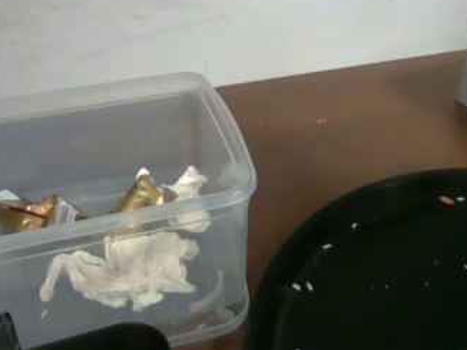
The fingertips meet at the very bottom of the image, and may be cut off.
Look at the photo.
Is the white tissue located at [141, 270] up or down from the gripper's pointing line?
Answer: Down
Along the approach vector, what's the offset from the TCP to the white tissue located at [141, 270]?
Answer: 15 cm
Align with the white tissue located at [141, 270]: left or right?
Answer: Left
